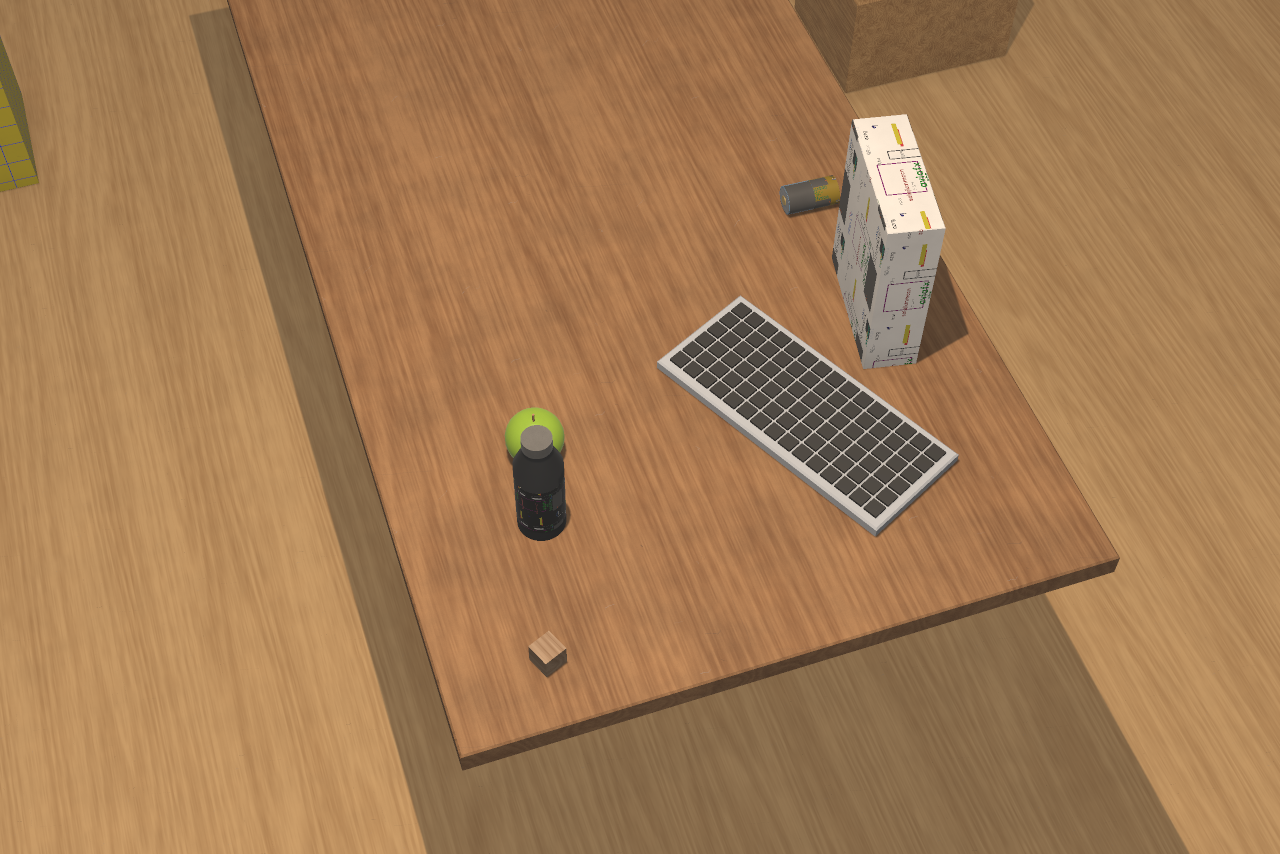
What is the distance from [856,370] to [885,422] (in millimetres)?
86

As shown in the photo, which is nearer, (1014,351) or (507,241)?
(507,241)

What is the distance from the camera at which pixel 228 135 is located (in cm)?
320.0

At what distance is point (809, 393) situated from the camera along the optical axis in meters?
1.80

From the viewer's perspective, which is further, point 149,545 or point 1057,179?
point 1057,179

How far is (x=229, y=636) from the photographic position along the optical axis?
257.8 centimetres

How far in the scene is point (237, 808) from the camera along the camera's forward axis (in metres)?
2.42

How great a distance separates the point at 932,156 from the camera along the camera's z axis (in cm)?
318.5

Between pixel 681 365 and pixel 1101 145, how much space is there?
1.66 m

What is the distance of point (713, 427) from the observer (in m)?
1.80

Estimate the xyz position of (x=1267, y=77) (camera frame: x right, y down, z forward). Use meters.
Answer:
(1.197, -0.666, 3.320)

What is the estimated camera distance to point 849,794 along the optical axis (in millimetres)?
2438

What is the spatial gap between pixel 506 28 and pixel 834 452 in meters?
0.75

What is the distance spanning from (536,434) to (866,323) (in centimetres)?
39.7

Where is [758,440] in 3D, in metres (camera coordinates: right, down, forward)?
(0.121, 0.014, 1.776)

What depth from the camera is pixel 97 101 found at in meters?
3.25

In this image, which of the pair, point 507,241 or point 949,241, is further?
point 949,241
